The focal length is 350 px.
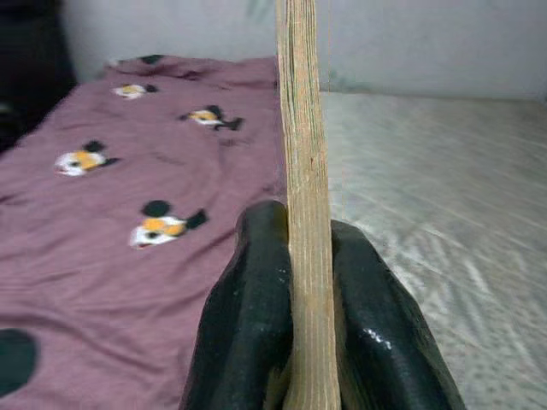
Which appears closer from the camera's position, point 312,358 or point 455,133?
point 312,358

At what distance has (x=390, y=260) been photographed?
611mm

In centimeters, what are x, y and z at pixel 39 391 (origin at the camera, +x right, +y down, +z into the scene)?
(-26.9, 21.4, 39.9)

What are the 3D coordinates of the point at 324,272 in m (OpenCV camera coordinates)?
(0.010, 0.014, 0.072)

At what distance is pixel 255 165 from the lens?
2.645 feet

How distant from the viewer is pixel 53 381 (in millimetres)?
408

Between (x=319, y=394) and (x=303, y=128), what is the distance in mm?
58

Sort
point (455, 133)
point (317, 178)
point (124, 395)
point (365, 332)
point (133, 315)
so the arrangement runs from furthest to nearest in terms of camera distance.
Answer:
point (455, 133) → point (133, 315) → point (124, 395) → point (317, 178) → point (365, 332)

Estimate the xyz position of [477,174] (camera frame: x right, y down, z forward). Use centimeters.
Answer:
(51.5, -7.6, 88.1)

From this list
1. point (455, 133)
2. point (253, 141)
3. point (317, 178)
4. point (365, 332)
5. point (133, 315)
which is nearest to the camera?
point (365, 332)

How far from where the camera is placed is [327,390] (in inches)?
2.53

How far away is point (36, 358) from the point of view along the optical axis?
0.428 metres

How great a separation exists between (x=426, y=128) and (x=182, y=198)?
0.814m

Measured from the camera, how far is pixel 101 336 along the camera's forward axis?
17.48 inches

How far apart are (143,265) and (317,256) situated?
528 millimetres

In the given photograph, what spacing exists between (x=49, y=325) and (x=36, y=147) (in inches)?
22.01

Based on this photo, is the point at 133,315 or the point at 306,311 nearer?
the point at 306,311

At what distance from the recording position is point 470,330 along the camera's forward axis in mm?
504

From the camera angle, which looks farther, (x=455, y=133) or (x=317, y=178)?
(x=455, y=133)

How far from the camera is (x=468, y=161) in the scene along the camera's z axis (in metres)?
0.936

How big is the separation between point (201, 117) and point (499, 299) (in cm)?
83.6

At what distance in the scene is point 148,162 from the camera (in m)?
0.810

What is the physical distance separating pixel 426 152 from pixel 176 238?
28.23 inches
